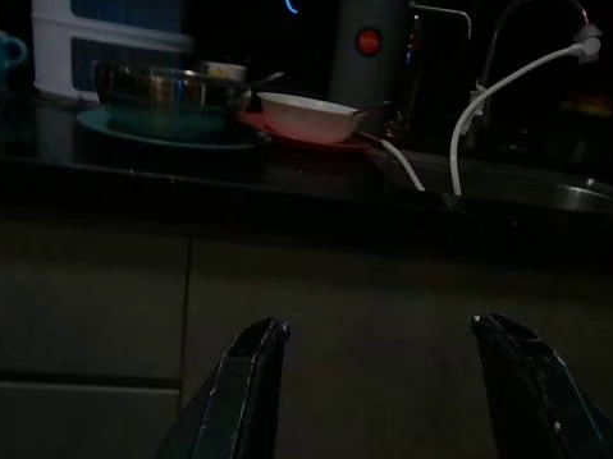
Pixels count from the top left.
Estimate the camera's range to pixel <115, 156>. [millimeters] about 517 millimeters
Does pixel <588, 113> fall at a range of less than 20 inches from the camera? no
